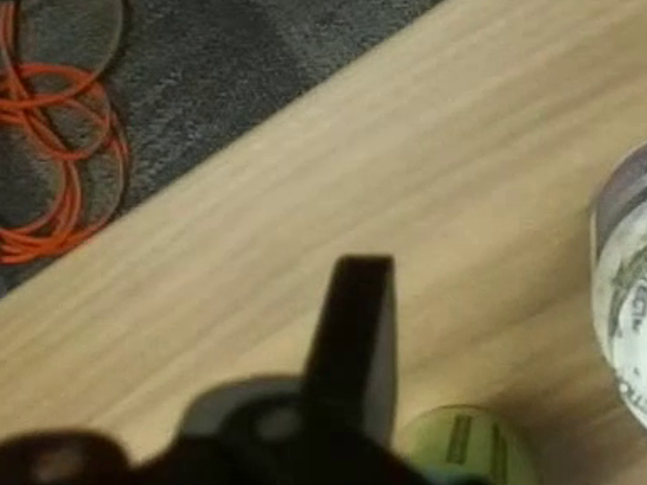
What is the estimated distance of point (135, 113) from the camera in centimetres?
144.6

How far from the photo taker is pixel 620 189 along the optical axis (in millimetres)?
253

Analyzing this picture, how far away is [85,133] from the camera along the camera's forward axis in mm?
1466

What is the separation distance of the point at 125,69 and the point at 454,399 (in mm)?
1179

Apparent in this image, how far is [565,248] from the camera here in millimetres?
290

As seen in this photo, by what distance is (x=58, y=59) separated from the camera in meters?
1.448

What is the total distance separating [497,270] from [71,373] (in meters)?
0.111

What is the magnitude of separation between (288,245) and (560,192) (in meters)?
0.067

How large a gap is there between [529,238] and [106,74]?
1201 mm

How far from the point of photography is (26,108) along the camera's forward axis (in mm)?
1471

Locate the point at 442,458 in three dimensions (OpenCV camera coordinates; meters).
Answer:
(0.027, 0.048, 0.279)

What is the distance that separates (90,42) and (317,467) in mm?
1370

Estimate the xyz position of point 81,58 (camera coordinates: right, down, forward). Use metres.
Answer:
(-0.270, -0.212, 1.441)

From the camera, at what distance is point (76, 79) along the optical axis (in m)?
1.450

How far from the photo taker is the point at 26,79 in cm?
146.2

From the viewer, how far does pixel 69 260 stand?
31.9cm

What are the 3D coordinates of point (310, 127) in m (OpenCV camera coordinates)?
(-0.003, -0.028, 0.296)
